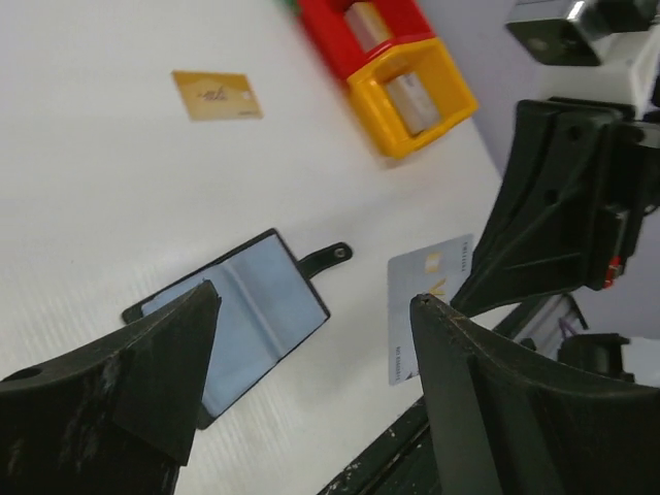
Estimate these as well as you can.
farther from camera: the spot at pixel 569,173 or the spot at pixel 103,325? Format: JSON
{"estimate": "spot at pixel 103,325"}
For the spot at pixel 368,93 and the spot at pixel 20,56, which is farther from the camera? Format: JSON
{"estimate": "spot at pixel 368,93"}
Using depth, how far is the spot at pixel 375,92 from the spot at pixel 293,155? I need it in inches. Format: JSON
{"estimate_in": 5.9}
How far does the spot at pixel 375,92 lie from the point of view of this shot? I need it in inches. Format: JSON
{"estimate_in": 19.8}
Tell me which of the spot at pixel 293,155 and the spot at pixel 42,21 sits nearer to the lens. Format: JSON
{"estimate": "spot at pixel 42,21"}
